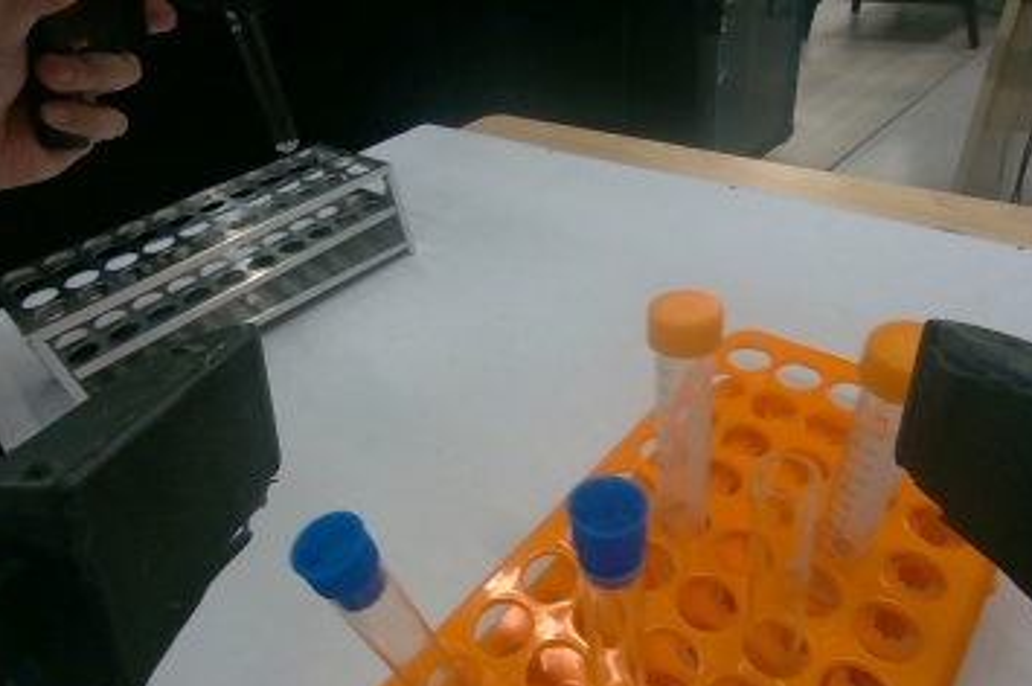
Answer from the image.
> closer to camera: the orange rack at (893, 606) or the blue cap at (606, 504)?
The blue cap is nearer.
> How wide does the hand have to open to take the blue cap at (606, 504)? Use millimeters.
I'd estimate 13 millimeters.
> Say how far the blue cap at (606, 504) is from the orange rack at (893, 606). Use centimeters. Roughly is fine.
About 11 centimeters apart.
